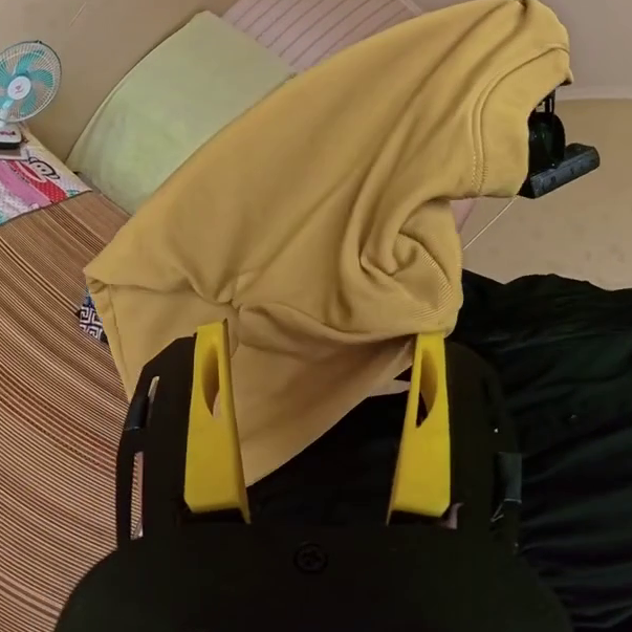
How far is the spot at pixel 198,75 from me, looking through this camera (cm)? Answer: 140.2
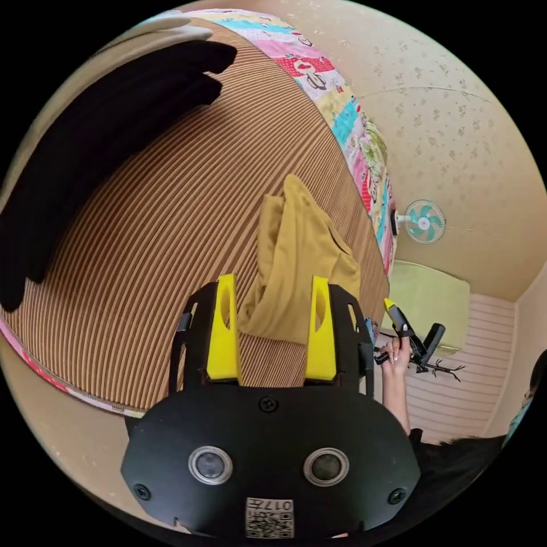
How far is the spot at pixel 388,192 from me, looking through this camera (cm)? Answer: 92.1
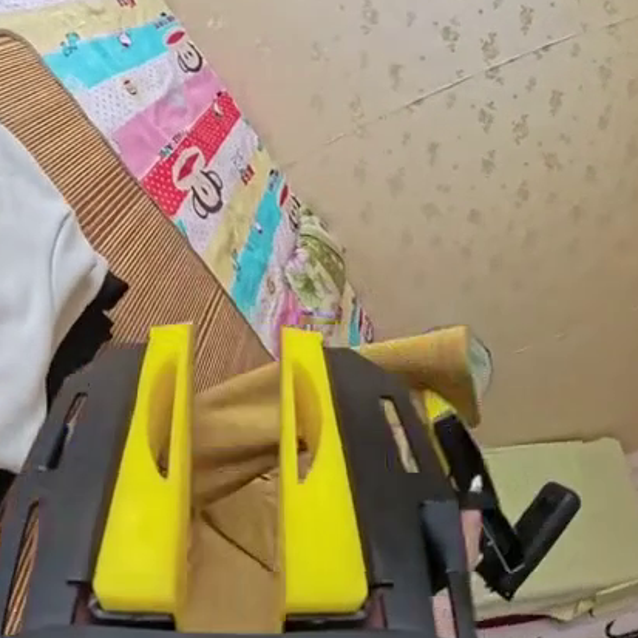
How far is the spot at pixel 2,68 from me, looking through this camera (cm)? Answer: 51.8
